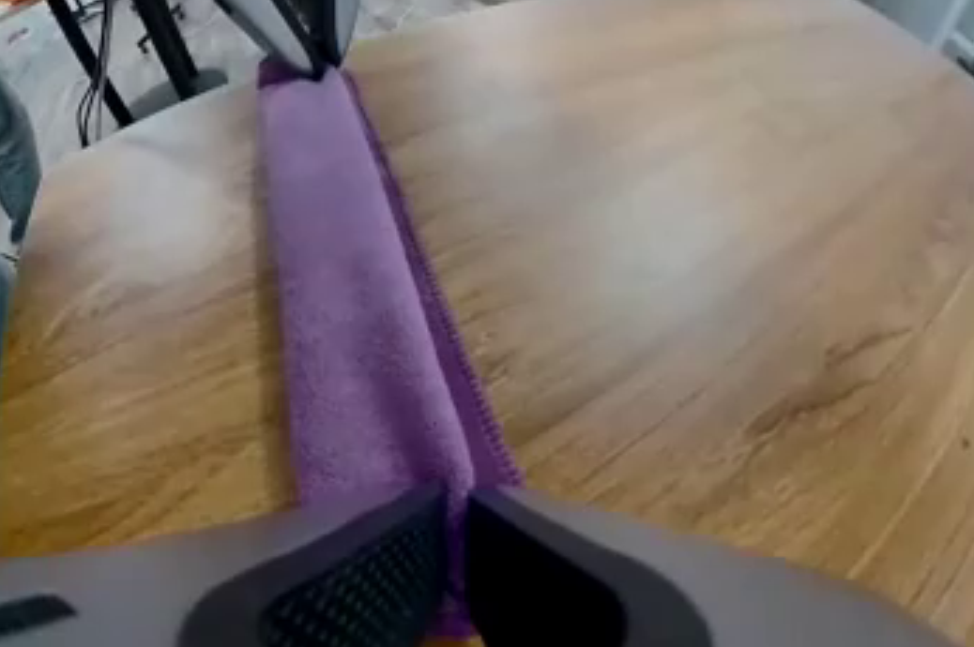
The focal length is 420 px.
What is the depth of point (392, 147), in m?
0.218
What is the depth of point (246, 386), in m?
0.146
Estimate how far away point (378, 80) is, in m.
0.260
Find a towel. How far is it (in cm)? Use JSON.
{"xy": [392, 414], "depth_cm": 13.1}
